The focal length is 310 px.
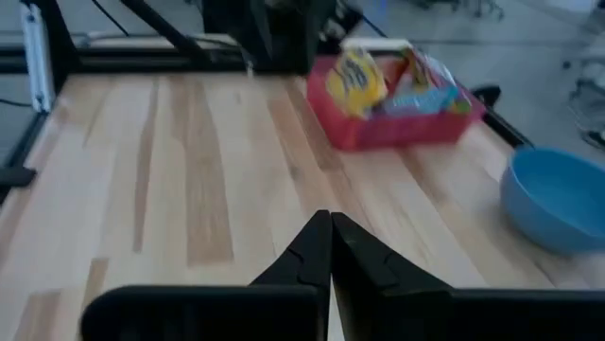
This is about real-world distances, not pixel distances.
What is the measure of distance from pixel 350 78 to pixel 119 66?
1.352ft

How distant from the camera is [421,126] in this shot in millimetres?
462

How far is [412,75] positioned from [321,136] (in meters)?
0.178

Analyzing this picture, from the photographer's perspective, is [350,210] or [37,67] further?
[37,67]

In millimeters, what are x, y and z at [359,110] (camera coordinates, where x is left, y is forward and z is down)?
(-76, 413, -83)

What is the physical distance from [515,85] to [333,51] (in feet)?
11.047

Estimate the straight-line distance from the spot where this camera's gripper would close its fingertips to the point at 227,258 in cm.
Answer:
23.8

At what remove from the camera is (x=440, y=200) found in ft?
1.380

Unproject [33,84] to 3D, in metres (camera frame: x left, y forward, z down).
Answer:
(0.397, 0.450, -0.129)

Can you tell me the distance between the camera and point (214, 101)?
0.521 metres

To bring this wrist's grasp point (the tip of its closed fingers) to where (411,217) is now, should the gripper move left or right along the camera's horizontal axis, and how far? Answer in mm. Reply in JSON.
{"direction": "right", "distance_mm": 128}

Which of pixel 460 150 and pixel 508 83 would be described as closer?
pixel 460 150

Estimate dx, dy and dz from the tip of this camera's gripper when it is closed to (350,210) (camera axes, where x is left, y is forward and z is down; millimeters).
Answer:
(-49, 278, 29)

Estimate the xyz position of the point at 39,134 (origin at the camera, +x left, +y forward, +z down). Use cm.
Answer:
(35.4, 41.1, -5.1)

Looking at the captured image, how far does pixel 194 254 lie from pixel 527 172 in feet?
1.454

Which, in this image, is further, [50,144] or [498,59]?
[498,59]

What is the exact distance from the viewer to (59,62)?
50.6 cm

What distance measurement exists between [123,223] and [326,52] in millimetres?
287

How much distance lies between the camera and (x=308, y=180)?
417 millimetres

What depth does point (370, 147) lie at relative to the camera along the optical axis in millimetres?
470

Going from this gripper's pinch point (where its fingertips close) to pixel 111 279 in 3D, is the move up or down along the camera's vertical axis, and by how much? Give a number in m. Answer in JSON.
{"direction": "down", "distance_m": 0.082}

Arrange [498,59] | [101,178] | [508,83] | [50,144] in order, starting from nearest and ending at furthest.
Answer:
1. [101,178]
2. [50,144]
3. [508,83]
4. [498,59]

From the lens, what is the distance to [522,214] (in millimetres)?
355

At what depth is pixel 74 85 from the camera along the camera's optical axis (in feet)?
1.650

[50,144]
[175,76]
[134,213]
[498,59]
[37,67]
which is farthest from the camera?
[498,59]

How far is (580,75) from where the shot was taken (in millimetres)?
3271

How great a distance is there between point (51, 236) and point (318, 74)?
0.423 metres
